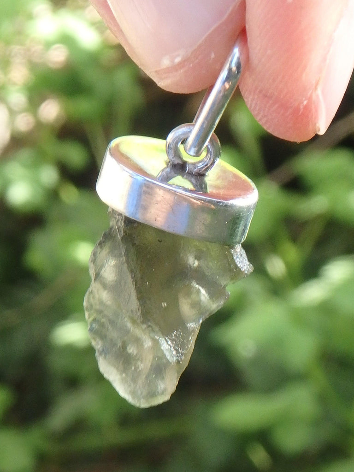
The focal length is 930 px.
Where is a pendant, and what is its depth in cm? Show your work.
Location: (166, 250)
Edge pixels: (129, 399), (234, 48)
Size in pixels = √((234 - 129)² + (399 - 48)²) = 366 px
Physical size ≈ 2.5 cm
Distance = focal length × physical size / size in pixels = 930 × 2.5 / 366 = 6.4 cm
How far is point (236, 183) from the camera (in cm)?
6.4
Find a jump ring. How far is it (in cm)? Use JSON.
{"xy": [179, 157], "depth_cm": 6.4}
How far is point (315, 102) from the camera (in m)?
0.064
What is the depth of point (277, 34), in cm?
6.0
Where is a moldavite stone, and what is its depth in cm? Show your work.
Location: (153, 304)
Edge pixels: (122, 395), (176, 235)
Size in pixels = √((176 - 122)² + (395 - 235)²) = 169 px
Physical size ≈ 1.2 cm
Distance = focal length × physical size / size in pixels = 930 × 1.2 / 169 = 6.6 cm
